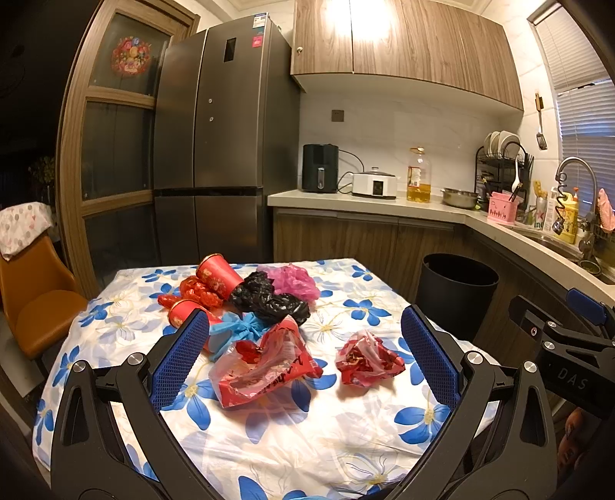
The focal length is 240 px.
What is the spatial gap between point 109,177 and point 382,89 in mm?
1726

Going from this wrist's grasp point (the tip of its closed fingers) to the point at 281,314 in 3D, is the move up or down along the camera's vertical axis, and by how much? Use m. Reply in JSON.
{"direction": "down", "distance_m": 0.061}

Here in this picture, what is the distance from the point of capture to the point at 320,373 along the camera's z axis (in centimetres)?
25.1

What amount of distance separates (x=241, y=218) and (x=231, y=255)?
7.98 inches

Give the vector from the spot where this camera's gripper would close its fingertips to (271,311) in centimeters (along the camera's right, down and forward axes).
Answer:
(-4.6, 5.9, 18.7)

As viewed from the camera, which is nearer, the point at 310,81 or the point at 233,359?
the point at 233,359

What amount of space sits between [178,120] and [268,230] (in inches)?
30.75

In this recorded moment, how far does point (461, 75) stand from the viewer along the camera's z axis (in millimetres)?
859

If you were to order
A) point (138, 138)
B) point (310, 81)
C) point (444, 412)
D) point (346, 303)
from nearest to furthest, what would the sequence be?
1. point (444, 412)
2. point (346, 303)
3. point (138, 138)
4. point (310, 81)

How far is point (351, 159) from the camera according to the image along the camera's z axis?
1.486 metres

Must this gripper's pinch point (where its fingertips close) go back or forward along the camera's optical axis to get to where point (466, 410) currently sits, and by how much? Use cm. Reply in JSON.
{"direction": "back", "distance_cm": 8.9}

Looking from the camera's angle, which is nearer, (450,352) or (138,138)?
(450,352)

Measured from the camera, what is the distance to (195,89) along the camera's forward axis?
0.910 m

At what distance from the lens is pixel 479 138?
1.215 meters

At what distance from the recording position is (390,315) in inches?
17.29

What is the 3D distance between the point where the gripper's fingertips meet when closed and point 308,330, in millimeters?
280

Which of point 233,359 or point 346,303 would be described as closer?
point 233,359

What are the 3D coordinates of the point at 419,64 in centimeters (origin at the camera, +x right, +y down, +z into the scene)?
(65.3, -102.2, 91.0)

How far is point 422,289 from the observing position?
0.521 meters

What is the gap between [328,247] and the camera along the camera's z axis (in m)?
1.131

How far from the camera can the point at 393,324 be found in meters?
0.408

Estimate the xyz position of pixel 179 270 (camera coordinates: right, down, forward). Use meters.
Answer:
(-0.350, 0.074, 0.587)

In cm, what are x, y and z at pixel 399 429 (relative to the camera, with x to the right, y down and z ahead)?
(11.8, 22.9, 20.5)

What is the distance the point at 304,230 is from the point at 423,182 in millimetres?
775

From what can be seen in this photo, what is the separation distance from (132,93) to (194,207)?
819 mm

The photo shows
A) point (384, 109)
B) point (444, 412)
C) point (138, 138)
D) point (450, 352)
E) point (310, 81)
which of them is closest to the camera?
point (450, 352)

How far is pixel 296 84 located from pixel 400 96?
0.717 metres
